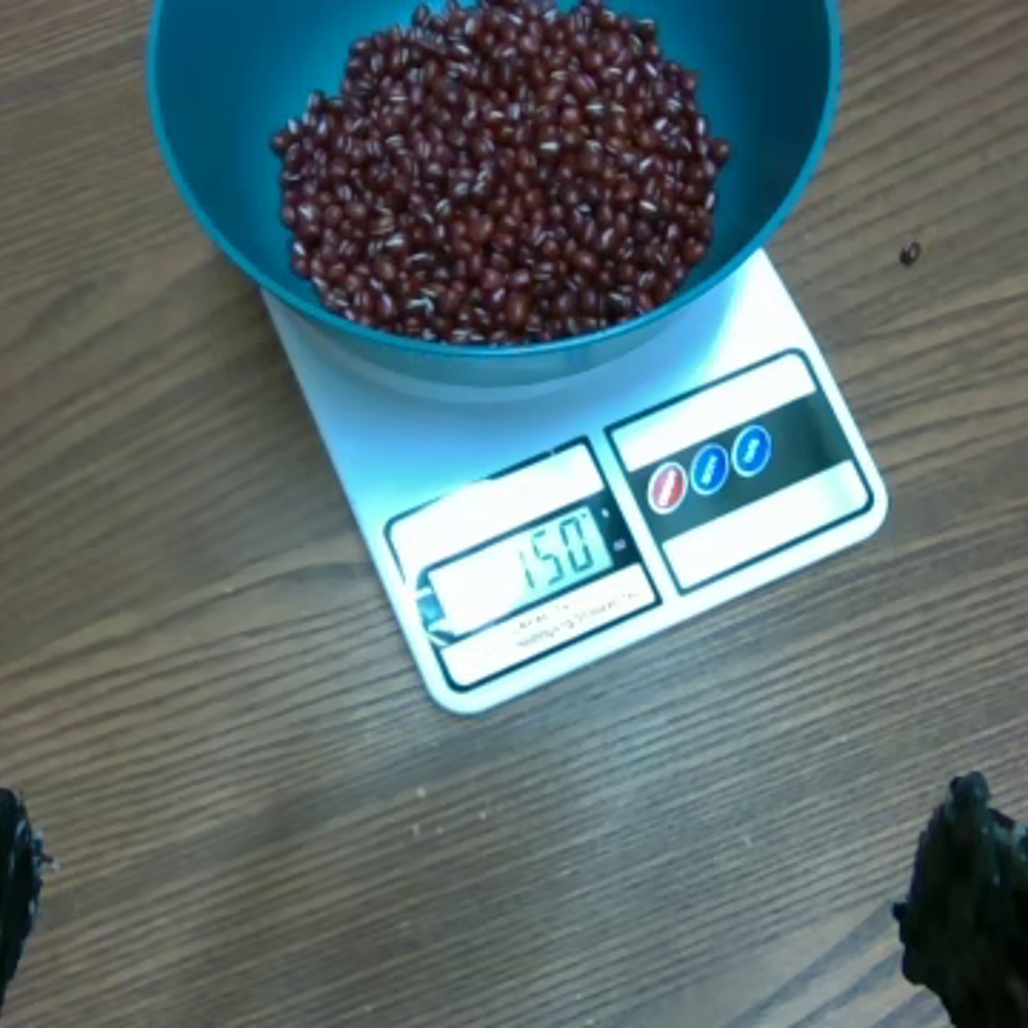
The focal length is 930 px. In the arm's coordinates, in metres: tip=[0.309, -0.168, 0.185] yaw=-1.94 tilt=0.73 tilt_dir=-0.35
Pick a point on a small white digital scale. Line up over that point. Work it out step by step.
Small white digital scale: at (589, 501)
Where the gripper would land: (493, 799)
Error right in the image ≈ 0.028 m
Error up in the image ≈ 0.088 m
Image right, in the arm's axes = (cos(yaw), sin(yaw)) = (cos(-1.94), sin(-1.94)) = (-0.361, -0.933)
Image up, in the arm's axes = (-sin(yaw), cos(yaw)) = (0.933, -0.361)
Move = error right · image right + error up · image up = 0.028 · (-0.361, -0.933) + 0.088 · (0.933, -0.361) = (0.072, -0.058) m
New position = tip + move = (0.309, -0.168) + (0.072, -0.058) = (0.381, -0.226) m
Distance to move = √(0.072² + (-0.058)²) = 0.092 m
Lined up before the move (within 0.02 m)? 0.092 ≥ 0.02, so no
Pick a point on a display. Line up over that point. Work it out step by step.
Display: at (546, 558)
Where the gripper would land: (493, 799)
Error right in the image ≈ 0.016 m
Error up in the image ≈ 0.070 m
Image right, in the arm's axes = (cos(yaw), sin(yaw)) = (cos(-1.94), sin(-1.94)) = (-0.361, -0.933)
Image up, in the arm's axes = (-sin(yaw), cos(yaw)) = (0.933, -0.361)
Move = error right · image right + error up · image up = 0.016 · (-0.361, -0.933) + 0.070 · (0.933, -0.361) = (0.060, -0.040) m
New position = tip + move = (0.309, -0.168) + (0.060, -0.040) = (0.369, -0.208) m
Distance to move = √(0.060² + (-0.040)²) = 0.072 m
Lined up before the move (within 0.02 m)? 0.072 ≥ 0.02, so no
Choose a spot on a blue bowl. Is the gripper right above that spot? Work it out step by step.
Blue bowl: at (241, 55)
Where the gripper would land: (493, 799)
Error right in the image ≈ -0.072 m
Error up in the image ≈ 0.200 m
Image right, in the arm's axes = (cos(yaw), sin(yaw)) = (cos(-1.94), sin(-1.94)) = (-0.361, -0.933)
Image up, in the arm's axes = (-sin(yaw), cos(yaw)) = (0.933, -0.361)
Move = error right · image right + error up · image up = -0.072 · (-0.361, -0.933) + 0.200 · (0.933, -0.361) = (0.213, -0.005) m
New position = tip + move = (0.309, -0.168) + (0.213, -0.005) = (0.522, -0.173) m
Distance to move = √(0.213² + (-0.005)²) = 0.213 m
Lined up (within 0.02 m)? 0.213 ≥ 0.02, so no
